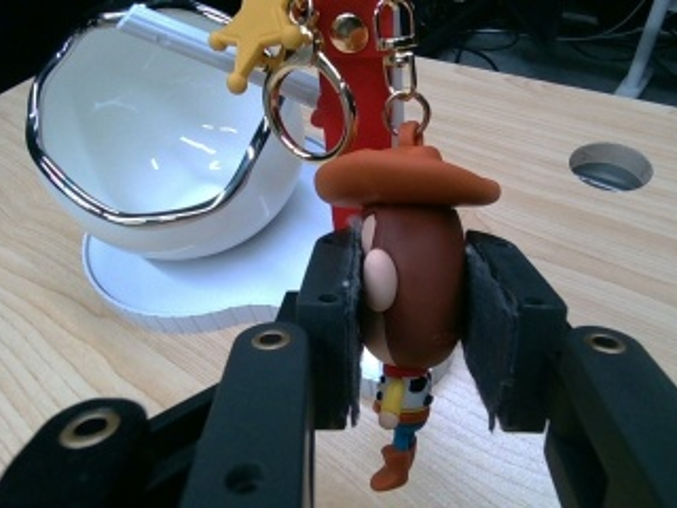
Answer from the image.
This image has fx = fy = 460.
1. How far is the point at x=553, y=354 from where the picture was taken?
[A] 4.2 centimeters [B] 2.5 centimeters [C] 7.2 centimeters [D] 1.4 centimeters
C
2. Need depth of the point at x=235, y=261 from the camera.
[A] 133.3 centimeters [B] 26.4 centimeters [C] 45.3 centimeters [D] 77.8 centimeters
B
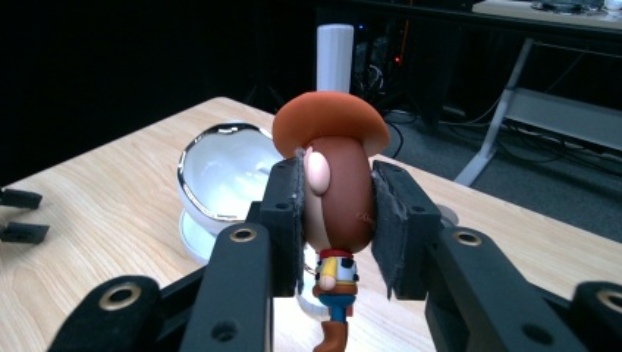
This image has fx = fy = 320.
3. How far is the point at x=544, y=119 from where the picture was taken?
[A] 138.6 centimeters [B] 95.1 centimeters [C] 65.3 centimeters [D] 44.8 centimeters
A
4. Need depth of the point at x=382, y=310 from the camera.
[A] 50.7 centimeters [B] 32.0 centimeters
B
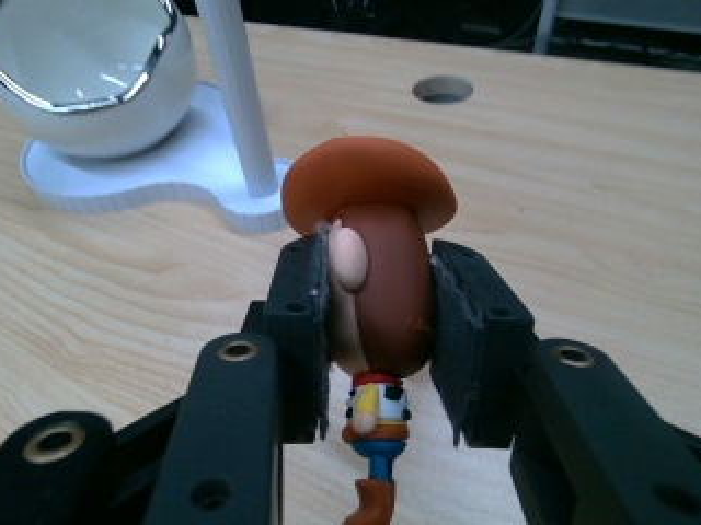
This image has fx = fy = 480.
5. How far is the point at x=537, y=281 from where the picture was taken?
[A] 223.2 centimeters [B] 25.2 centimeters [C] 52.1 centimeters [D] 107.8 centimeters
B
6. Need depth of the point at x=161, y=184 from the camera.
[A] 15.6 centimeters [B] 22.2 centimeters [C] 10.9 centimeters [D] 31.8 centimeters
D
